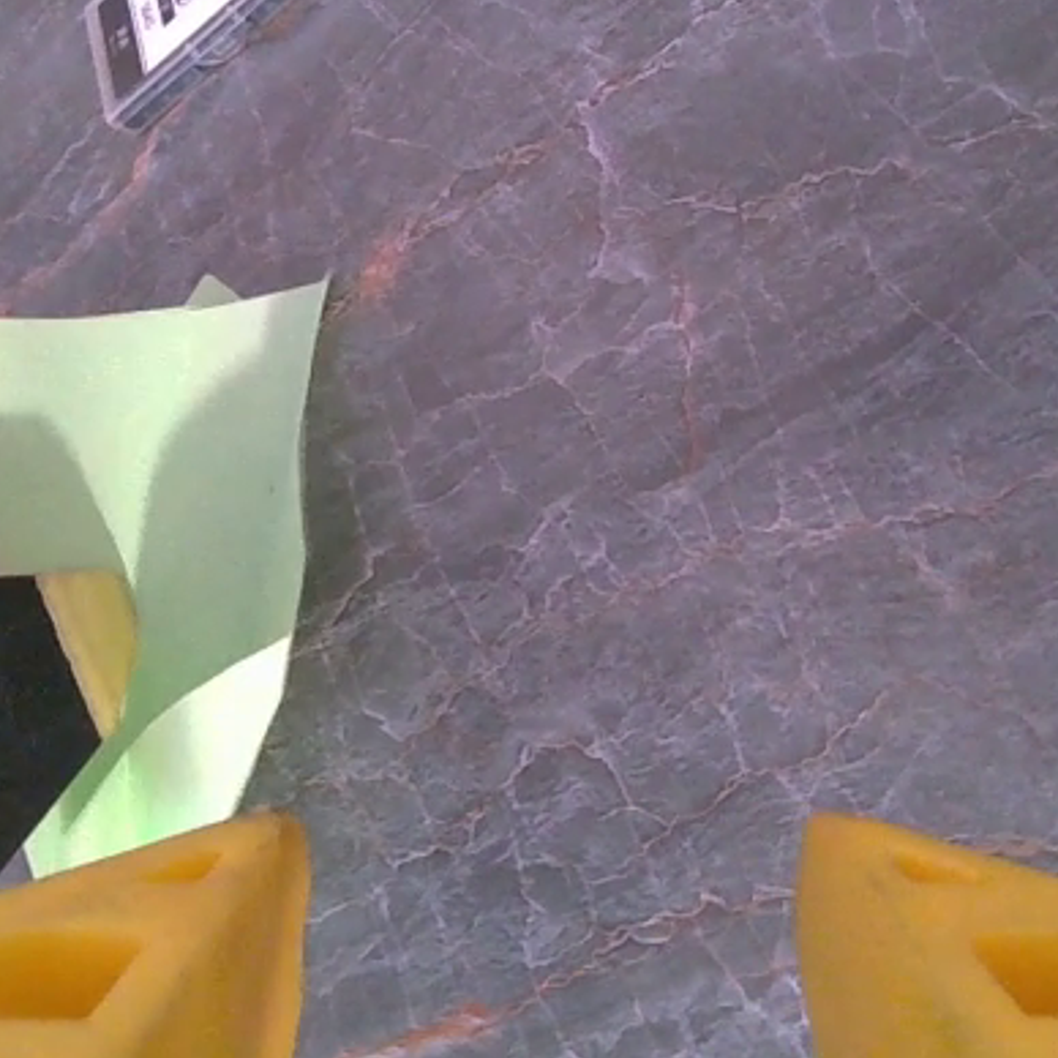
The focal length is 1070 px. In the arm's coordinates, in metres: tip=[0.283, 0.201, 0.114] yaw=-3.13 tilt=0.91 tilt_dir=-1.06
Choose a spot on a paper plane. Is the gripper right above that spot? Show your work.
Paper plane: pixel (186, 503)
Going straight down, the gripper lands at: (871, 840)
Error right in the picture: about -0.161 m
Error up in the picture: about 0.079 m
Picture right, in the arm's axes = (cos(yaw), sin(yaw)) = (cos(-3.13), sin(-3.13)) = (-1.000, -0.012)
Picture up, in the arm's axes = (-sin(yaw), cos(yaw)) = (0.012, -1.000)
Move = error right * picture right + error up * picture up = -0.161 * (-1.000, -0.012) + 0.079 * (0.012, -1.000) = (0.162, -0.077) m
Goal = tip + move = (0.283, 0.201) + (0.162, -0.077) = (0.445, 0.124) m
Length of the move = sqrt(0.162^2 + (-0.077)^2) = 0.179 m
Lined up (within 0.02 m)? 0.179 >= 0.02, so no
